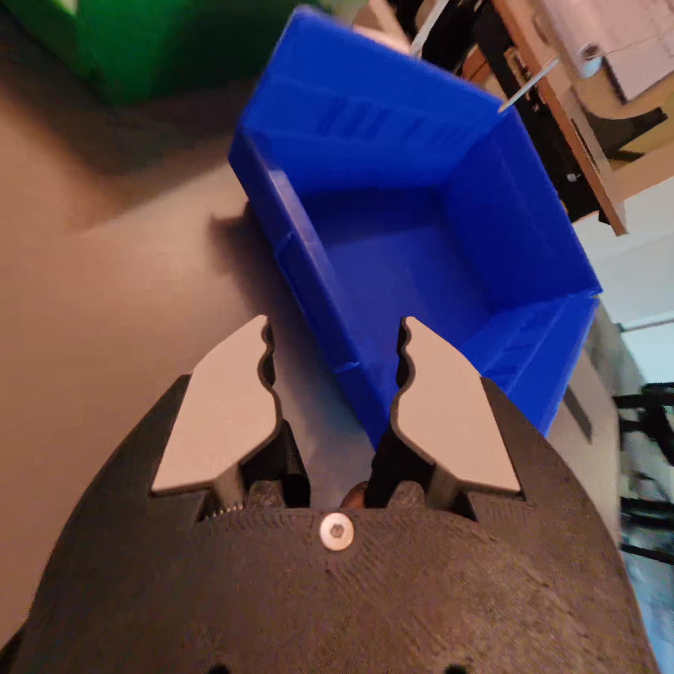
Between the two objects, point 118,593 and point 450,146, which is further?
point 450,146

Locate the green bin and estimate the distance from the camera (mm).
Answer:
(146, 48), 144 mm

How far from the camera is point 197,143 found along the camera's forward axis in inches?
7.37

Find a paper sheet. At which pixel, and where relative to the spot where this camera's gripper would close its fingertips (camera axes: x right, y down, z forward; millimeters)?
[619, 54], offset (262, -253, 117)

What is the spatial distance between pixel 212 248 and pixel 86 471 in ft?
0.41

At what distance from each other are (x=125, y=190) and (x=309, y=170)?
0.12 meters

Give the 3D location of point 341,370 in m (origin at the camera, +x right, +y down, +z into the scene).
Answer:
(0.003, 0.019, 0.162)

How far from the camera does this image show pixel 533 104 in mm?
1288

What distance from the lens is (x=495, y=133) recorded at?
0.30 m

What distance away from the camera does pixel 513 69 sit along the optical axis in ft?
4.13

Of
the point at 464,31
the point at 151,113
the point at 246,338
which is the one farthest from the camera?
the point at 464,31

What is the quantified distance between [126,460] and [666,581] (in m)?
4.24

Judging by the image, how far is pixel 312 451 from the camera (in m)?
0.18

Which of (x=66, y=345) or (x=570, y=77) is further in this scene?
(x=570, y=77)

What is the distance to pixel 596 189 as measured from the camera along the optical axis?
46.24 inches

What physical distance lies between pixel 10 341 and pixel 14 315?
0.036ft

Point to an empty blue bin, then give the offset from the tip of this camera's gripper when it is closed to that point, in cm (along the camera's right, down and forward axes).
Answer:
(511, 233), offset (19.9, -10.9, 17.7)

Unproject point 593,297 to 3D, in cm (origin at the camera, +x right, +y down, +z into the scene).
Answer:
(25.9, -4.0, 28.6)

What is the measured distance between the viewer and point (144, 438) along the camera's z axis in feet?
0.23

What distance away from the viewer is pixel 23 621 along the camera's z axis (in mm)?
98
